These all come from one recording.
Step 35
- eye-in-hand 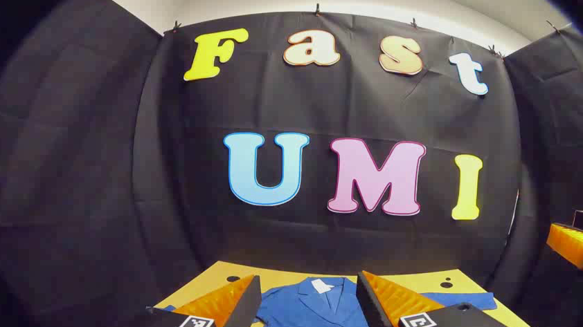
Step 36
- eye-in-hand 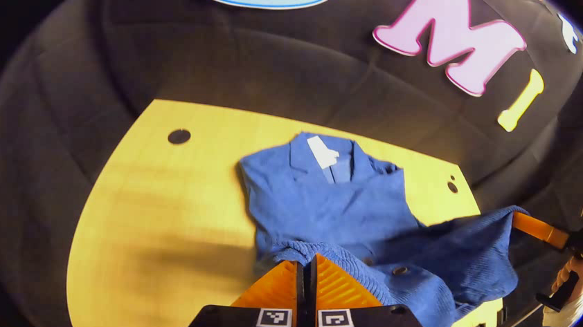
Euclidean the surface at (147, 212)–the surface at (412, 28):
72.2 centimeters.
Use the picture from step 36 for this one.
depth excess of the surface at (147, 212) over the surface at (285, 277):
25.7 centimeters.
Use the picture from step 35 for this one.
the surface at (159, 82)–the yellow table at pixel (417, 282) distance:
157.4 centimeters.
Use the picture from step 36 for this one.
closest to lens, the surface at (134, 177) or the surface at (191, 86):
The surface at (134, 177).
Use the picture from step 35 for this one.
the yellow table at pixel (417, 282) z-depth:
66.9 centimeters.
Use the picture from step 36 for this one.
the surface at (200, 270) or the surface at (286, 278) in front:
The surface at (286, 278).
